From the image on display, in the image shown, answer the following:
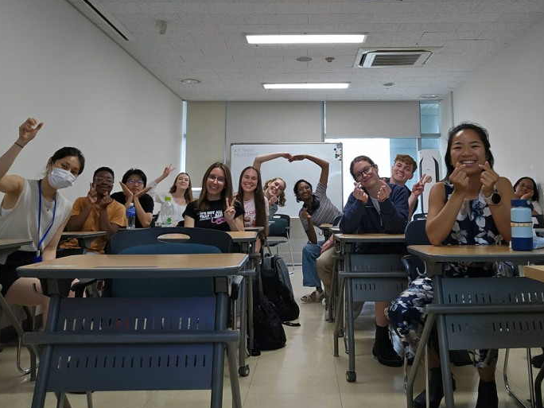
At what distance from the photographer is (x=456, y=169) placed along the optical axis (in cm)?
170

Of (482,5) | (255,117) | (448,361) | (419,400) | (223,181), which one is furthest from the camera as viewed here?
(255,117)

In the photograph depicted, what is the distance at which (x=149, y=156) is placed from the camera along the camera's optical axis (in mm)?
6012

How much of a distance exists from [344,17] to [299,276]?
11.7ft

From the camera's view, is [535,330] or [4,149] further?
[4,149]

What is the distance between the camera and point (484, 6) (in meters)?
3.80

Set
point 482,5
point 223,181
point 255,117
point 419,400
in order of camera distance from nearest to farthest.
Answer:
point 419,400, point 223,181, point 482,5, point 255,117

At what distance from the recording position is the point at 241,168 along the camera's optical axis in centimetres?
727

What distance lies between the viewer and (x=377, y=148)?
732 cm

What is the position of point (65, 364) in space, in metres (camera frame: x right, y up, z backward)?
(-0.59, -0.46, -1.23)

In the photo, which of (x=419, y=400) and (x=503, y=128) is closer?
(x=419, y=400)

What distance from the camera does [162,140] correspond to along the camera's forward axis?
651 centimetres

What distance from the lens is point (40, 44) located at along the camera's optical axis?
361 centimetres

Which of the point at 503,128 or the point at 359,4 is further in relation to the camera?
the point at 503,128

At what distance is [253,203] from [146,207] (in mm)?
1431

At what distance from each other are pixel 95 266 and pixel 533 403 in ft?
5.93

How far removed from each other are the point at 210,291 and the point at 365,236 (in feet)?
3.61

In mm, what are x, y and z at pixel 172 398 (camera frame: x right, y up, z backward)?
(-477, -948, -2033)

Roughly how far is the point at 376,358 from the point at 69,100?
358 cm

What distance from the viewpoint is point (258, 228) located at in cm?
317

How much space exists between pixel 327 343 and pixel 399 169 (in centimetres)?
181

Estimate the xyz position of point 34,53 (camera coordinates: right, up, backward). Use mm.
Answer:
(-1975, 1260, -3541)

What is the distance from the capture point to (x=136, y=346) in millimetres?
1220
